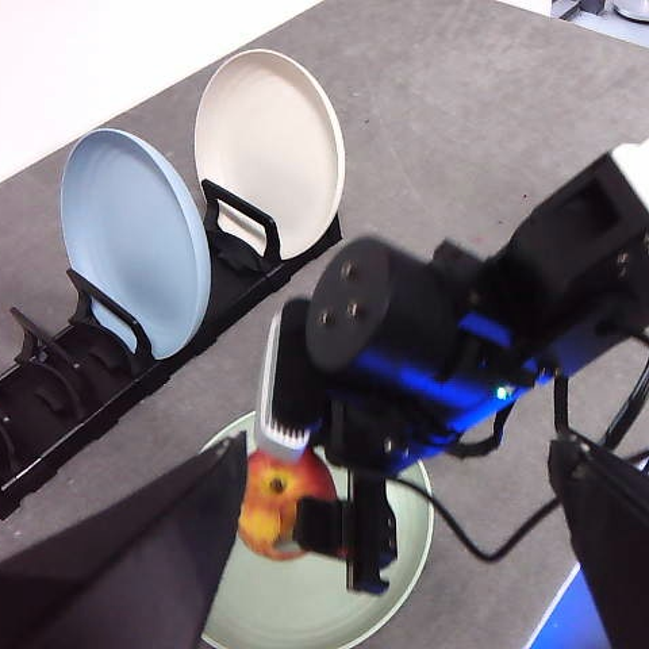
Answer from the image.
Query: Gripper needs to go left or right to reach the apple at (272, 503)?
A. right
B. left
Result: B. left
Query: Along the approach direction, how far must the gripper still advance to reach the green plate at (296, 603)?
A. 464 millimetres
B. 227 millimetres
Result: B. 227 millimetres
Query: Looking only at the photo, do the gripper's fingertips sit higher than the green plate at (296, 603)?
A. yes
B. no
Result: A. yes
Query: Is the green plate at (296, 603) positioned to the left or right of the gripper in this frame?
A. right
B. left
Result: B. left
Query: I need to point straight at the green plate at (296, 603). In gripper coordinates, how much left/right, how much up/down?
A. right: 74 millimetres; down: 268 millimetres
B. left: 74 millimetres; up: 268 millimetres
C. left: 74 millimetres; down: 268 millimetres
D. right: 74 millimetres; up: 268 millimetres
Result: C. left: 74 millimetres; down: 268 millimetres
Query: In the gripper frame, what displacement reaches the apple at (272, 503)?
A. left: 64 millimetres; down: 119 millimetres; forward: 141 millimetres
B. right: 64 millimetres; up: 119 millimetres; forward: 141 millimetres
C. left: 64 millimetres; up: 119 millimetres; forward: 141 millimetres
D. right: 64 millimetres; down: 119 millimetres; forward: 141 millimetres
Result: A. left: 64 millimetres; down: 119 millimetres; forward: 141 millimetres
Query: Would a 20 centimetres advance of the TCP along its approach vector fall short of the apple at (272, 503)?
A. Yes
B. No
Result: B. No
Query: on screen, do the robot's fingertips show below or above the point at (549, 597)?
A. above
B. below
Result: A. above
